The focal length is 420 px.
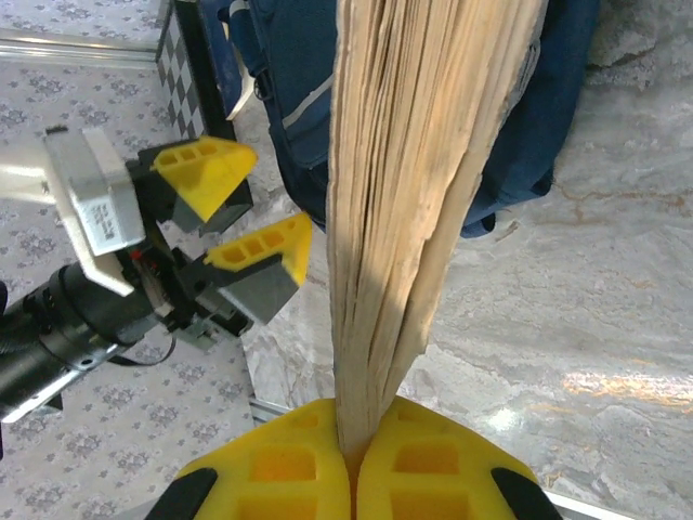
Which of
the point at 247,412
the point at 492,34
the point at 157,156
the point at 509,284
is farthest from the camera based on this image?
the point at 247,412

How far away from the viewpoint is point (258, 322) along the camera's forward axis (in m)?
0.250

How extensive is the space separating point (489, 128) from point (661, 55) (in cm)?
21.9

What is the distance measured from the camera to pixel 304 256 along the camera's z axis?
0.243 meters

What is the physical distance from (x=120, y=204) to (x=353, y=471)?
0.525 feet

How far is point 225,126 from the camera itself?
2.167ft

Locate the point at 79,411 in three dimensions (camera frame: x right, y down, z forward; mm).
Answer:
(-456, 256, 711)

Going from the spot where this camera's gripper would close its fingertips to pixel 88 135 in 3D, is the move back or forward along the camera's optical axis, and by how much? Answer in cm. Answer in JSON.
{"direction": "forward", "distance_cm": 8.8}

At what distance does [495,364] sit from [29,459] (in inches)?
29.25

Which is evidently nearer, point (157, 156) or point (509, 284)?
point (157, 156)

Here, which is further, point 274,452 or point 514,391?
point 514,391

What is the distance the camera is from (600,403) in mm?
271

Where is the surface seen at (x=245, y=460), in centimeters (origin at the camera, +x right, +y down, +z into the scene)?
(-1.6, 3.2, 6.6)

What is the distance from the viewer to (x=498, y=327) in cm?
32.6

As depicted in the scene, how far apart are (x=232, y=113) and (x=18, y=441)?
2.022ft

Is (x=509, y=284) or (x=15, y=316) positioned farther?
(x=509, y=284)

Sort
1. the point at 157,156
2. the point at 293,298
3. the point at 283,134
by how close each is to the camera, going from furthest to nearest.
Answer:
the point at 293,298 → the point at 283,134 → the point at 157,156

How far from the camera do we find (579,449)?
289 millimetres

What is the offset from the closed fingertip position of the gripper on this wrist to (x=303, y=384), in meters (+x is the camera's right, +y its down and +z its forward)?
(-0.068, 0.151, 0.544)

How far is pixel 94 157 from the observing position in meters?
0.174

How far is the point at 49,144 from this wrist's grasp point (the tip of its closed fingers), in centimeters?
17.1

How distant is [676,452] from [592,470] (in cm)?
5.9

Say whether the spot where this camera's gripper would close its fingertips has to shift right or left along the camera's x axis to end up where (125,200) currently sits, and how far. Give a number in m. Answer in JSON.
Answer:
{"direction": "left", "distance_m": 0.096}

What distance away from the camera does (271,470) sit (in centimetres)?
7.1

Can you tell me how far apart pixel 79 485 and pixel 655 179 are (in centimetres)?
87.7

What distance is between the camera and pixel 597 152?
0.802 ft

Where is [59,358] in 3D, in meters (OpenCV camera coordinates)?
(-0.156, 0.053, 0.226)
